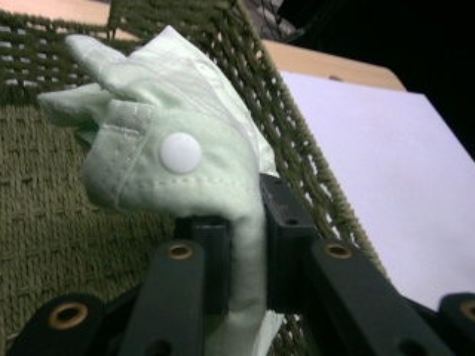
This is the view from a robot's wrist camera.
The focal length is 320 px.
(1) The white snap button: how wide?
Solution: About 0.010 m, judging by the image.
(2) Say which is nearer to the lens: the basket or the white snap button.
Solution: Should be the white snap button.
